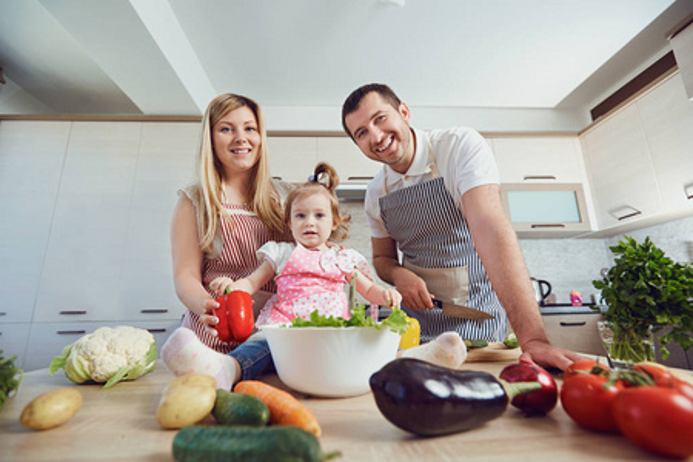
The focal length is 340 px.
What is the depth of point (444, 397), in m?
0.363
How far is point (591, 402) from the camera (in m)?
0.373
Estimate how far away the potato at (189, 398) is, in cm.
39.2
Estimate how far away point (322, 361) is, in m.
0.499
